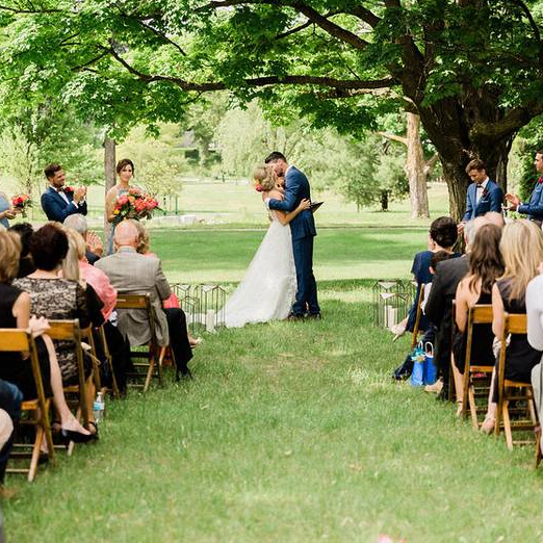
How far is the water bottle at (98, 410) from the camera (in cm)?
730.1
